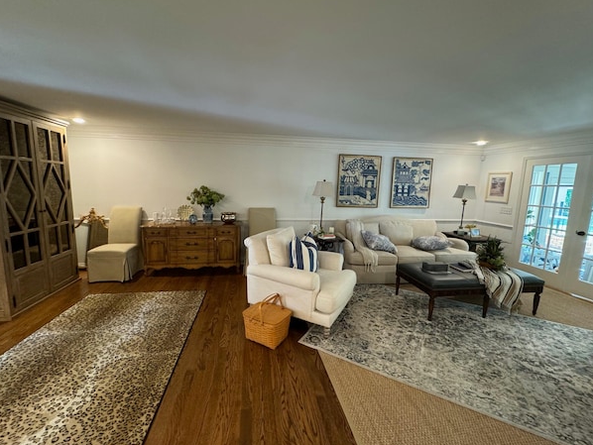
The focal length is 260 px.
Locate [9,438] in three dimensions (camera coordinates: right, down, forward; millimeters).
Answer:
(-1676, 1259, 1457)

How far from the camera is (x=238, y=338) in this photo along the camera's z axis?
8.22 ft

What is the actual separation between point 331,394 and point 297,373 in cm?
32

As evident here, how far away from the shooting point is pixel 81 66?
1.79 metres

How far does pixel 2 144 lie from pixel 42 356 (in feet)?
7.22

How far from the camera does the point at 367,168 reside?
4.82 metres

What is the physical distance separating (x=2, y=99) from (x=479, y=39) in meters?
4.19

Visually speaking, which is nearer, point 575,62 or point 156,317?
point 575,62

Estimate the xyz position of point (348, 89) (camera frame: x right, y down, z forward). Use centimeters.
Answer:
(45, -115, 221)

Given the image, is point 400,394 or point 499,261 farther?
point 499,261

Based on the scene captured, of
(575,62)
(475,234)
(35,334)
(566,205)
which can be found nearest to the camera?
(575,62)

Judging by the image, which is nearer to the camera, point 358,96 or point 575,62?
point 575,62

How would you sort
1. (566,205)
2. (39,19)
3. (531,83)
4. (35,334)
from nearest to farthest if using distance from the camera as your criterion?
(39,19)
(531,83)
(35,334)
(566,205)

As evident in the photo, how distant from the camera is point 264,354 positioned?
229 cm

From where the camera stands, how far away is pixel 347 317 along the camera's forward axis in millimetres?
2966

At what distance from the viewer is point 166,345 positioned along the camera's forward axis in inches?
92.0

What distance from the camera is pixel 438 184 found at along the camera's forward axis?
5.13 m

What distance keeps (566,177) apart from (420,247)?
230 cm

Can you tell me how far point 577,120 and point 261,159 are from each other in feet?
13.6

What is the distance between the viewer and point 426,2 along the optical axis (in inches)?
44.8

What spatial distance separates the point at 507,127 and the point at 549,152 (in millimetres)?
1432

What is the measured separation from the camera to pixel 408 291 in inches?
147

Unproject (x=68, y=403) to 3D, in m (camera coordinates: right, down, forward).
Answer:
(-1.54, 1.22, 1.70)
